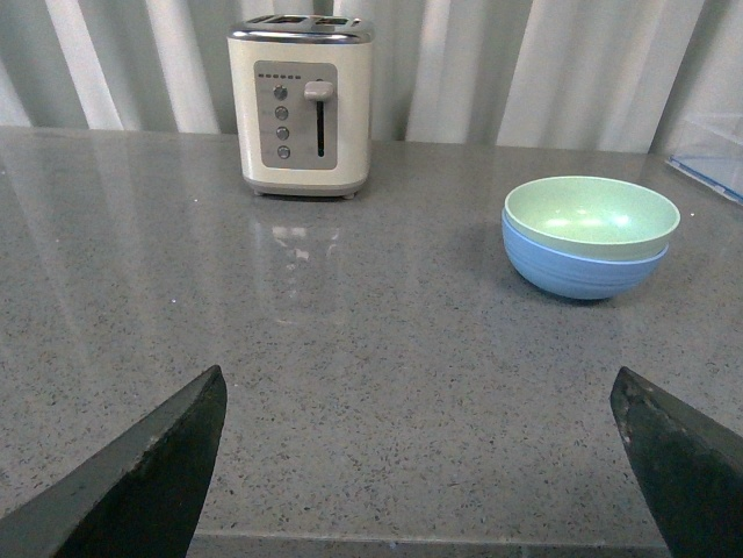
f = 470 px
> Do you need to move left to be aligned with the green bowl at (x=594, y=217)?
no
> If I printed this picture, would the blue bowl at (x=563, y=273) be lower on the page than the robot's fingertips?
no
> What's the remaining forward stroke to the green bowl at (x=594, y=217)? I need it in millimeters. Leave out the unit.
334
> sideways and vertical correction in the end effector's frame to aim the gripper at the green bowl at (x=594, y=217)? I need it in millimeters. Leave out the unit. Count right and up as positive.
[204, -94]
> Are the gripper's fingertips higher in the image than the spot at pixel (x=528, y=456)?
yes
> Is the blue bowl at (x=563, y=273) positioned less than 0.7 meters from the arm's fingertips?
yes
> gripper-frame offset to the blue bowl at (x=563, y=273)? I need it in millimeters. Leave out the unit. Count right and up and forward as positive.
[141, -102, 237]
